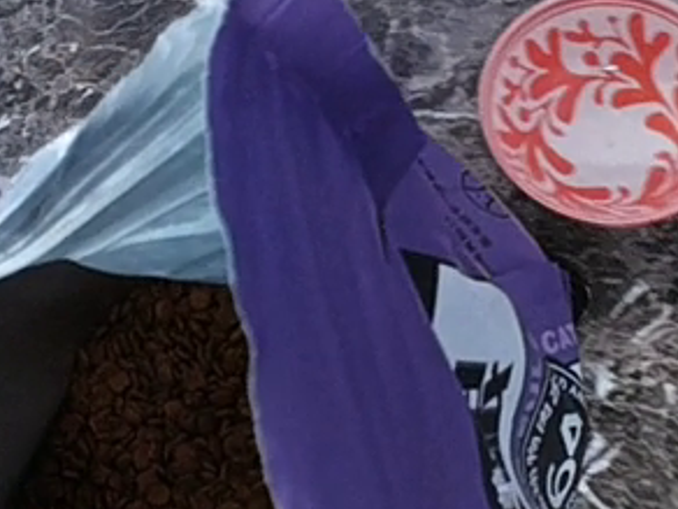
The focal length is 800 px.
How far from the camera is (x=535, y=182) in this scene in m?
0.34

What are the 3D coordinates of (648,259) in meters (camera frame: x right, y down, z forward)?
(0.145, 0.001, 0.354)

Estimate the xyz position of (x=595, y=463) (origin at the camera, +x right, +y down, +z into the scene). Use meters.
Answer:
(0.116, 0.094, 0.339)

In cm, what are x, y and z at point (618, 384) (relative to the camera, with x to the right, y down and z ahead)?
(12.8, 5.8, 34.4)

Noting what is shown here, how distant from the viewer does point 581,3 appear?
340mm

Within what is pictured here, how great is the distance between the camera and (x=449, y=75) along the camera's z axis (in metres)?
0.41

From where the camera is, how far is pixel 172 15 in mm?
481

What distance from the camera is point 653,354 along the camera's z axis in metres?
0.34

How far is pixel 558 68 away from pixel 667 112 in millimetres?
56

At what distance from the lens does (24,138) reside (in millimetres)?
496

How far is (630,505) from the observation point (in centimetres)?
32.9

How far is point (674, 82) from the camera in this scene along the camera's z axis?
0.34 meters

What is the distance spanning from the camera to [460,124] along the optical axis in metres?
0.40
